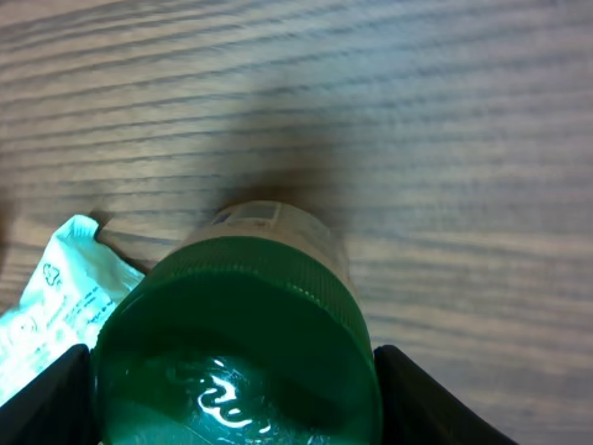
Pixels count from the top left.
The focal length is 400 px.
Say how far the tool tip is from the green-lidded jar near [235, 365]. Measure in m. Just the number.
0.017
